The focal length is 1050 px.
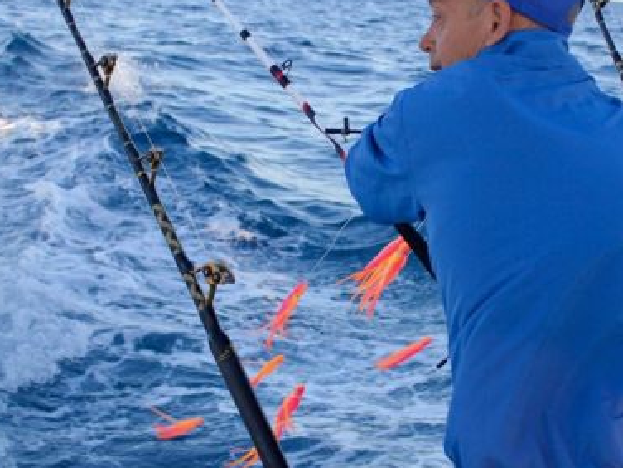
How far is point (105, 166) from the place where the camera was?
10266mm

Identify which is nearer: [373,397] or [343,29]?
[373,397]

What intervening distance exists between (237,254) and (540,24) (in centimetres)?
655

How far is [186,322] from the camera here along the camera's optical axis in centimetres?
680

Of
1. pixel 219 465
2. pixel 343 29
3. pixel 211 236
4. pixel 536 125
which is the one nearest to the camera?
pixel 536 125

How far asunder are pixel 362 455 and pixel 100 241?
3824mm

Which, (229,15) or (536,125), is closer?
(536,125)

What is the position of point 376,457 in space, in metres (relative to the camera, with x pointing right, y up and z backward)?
(0.32, -1.09, -5.13)

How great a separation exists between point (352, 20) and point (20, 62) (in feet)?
71.8

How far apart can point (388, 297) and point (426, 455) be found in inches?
93.4

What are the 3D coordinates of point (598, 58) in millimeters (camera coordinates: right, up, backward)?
(6461, 3936, -23466)

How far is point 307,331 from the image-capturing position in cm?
670

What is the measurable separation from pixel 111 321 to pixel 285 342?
113 cm

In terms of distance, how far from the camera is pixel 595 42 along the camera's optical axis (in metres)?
29.9

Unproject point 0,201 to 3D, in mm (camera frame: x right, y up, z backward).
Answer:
(-2617, 269, -9130)

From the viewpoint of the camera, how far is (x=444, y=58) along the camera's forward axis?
5.89 ft

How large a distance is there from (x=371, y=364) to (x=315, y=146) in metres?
6.42

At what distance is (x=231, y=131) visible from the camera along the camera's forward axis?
12.9m

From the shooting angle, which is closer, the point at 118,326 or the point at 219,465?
the point at 219,465

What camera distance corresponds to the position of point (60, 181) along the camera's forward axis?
9.66 m

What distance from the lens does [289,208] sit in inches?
374

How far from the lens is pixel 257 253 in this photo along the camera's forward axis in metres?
8.25

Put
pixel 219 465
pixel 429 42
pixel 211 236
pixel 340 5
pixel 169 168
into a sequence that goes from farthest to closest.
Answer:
pixel 340 5 > pixel 169 168 > pixel 211 236 > pixel 219 465 > pixel 429 42
